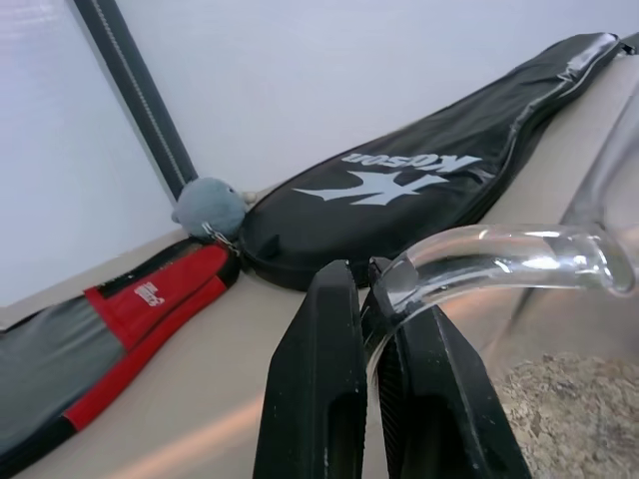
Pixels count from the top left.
- The surface at (96, 318) is less than 70 cm from camera, true?
(A) No
(B) Yes
- B
- Which has the larger depth value, the surface at (193, 305) or the surface at (96, 135)?
(A) the surface at (96, 135)
(B) the surface at (193, 305)
- A
- depth of the surface at (165, 239)
(A) 95.1 cm
(B) 46.5 cm
- B
- What distance is there between the surface at (411, 192) and the surface at (193, 305)?
(A) 12.2 cm
(B) 20.8 cm
- B
